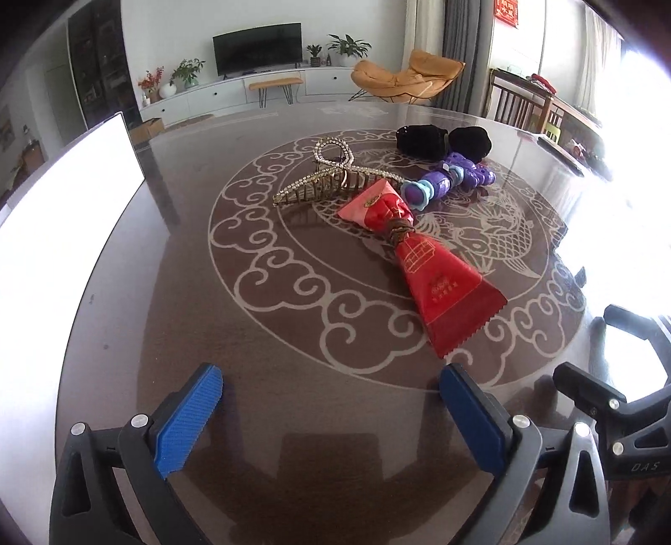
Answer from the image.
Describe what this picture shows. Two gripper jaws with blue pads face a glossy brown table holding a hair claw clip, a shiny red wrapped packet and purple and black hair accessories, with a living room behind.
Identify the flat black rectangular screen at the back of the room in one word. Television
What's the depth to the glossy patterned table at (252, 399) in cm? 10.5 cm.
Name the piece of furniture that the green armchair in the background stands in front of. The armchair is tan, not green; it's by a white cabinet.
